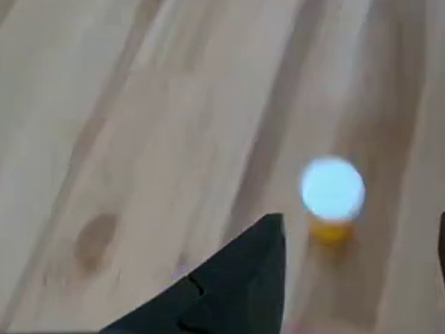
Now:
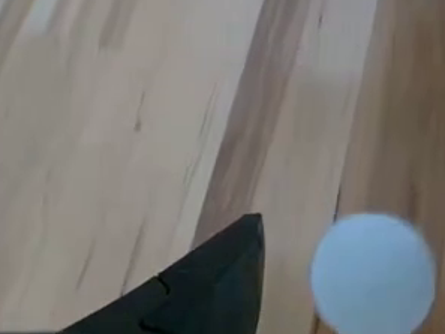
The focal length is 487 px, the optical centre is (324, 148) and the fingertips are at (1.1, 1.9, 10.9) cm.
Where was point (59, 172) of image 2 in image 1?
[156, 153]
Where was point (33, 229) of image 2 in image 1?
[142, 185]
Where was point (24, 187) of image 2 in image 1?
[136, 160]
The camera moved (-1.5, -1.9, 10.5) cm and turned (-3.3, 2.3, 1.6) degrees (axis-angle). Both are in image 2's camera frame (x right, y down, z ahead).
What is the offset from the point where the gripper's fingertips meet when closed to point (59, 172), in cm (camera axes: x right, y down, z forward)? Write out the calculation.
Same point in image 1: (156, 153)
Lens distortion: small
Without the rotation = (156, 153) rotated by (3.3, -2.3, -1.6) degrees = (133, 130)
Shift in x = 133 - 59 = 74 px
Pixels from centre = 133 - 324 = -191 px
Depth = (focal length * move right - pixels from centre * move ahead) / shift = (487 * (-1.5) - (-191) * 10.5) / 74 = (-730.5 - (-2005.5)) / 74 = 1275 / 74 = 17.2 cm
Right of the camera = (x - centre x) * depth / focal length = (59 - 324) * 17.2 / 487 = -9.4 cm
Down from the camera = (y - centre y) * depth / focal length = (172 - 148) * 17.2 / 487 = 0.8 cm
Offset = (right, down, depth) - fingertips = (-9.4, 0.8, 17.2) - (1.1, 1.9, 10.9) = (-10.5, -1.1, 6.3) cm
Would the fingertips close on that exact spot? no
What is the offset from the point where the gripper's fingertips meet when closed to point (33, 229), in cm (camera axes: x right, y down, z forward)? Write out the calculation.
Same point in image 1: (142, 185)
Lens distortion: small
Without the rotation = (142, 185) rotated by (3.3, -2.3, -1.6) degrees = (121, 163)
Shift in x = 121 - 33 = 88 px
Pixels from centre = 121 - 324 = -203 px
Depth = (focal length * move right - pixels from centre * move ahead) / shift = (487 * (-1.5) - (-203) * 10.5) / 88 = (-730.5 - (-2131.5)) / 88 = 1401 / 88 = 15.9 cm
Right of the camera = (x - centre x) * depth / focal length = (33 - 324) * 15.9 / 487 = -9.5 cm
Down from the camera = (y - centre y) * depth / focal length = (229 - 148) * 15.9 / 487 = 2.6 cm
Offset = (right, down, depth) - fingertips = (-9.5, 2.6, 15.9) - (1.1, 1.9, 10.9) = (-10.6, 0.7, 5.0) cm
Would the fingertips close on that exact spot? no
